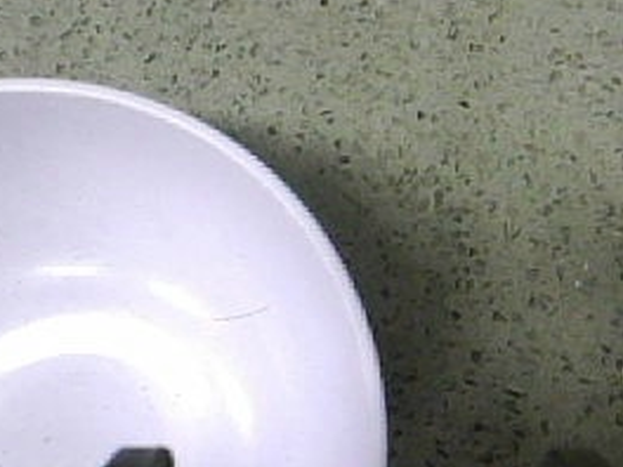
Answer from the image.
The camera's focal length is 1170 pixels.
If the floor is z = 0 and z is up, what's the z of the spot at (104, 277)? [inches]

Approximately 0.7 inches.

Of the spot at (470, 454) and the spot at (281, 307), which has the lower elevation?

The spot at (470, 454).

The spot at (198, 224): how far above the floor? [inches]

Approximately 1.5 inches.

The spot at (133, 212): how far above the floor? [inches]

Approximately 1.3 inches.

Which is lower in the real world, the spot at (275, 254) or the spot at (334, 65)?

The spot at (334, 65).

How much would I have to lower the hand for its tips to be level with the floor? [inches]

Approximately 5.0 inches.

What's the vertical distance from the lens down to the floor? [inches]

Approximately 9.9 inches.

